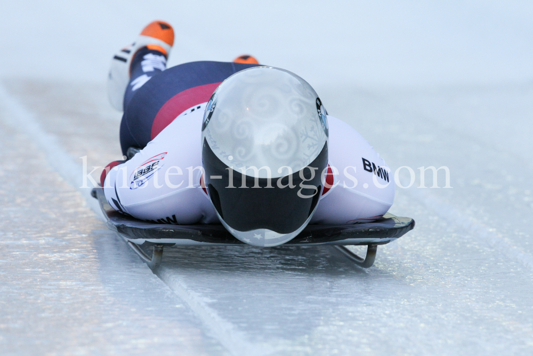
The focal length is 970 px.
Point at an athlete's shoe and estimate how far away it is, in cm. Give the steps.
Location: (125, 56)
Opposite edges: (108, 96), (166, 23)
Size in the image = √((166 - 108)² + (96 - 23)²) = 93 px
Physical size ≈ 24.6 cm
Depth = focal length × physical size / size in the image = 970 × 24.6 / 93 = 256.6 cm
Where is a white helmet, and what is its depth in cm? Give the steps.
Location: (265, 155)
Opposite edges: (264, 66), (265, 244)
Size in the image = √((265 - 264)² + (244 - 66)²) = 178 px
Physical size ≈ 28.5 cm
Depth = focal length × physical size / size in the image = 970 × 28.5 / 178 = 155.3 cm
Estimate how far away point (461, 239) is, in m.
2.042
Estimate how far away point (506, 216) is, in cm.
218.7
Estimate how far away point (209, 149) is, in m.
1.568
